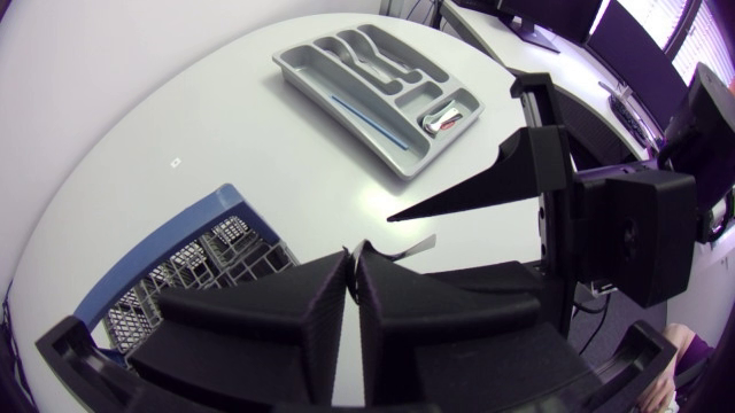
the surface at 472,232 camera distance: 37.4cm
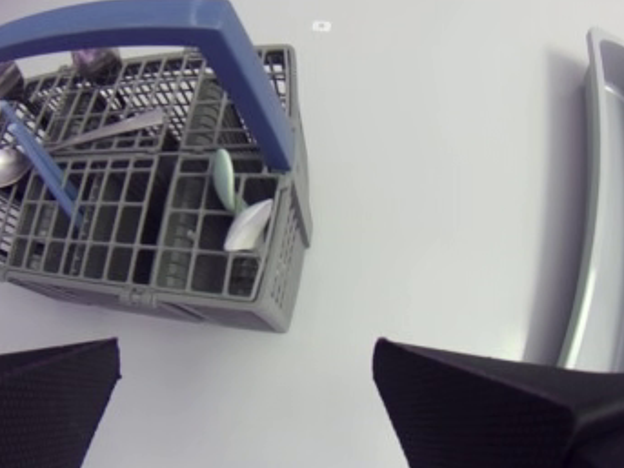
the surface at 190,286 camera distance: 17.3cm
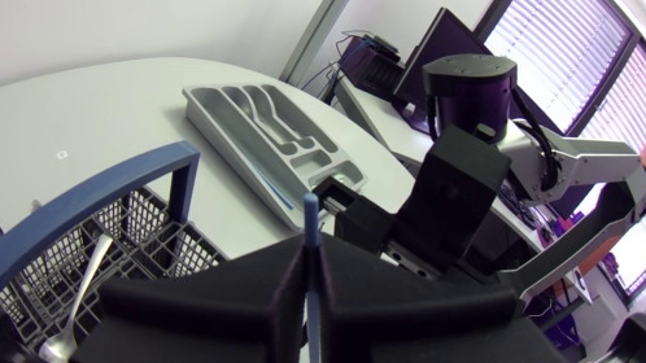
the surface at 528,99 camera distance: 135.9cm
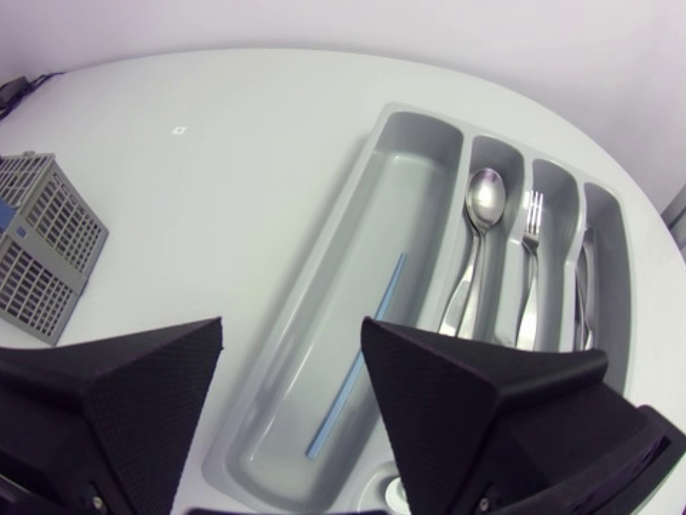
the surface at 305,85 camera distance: 42.0cm
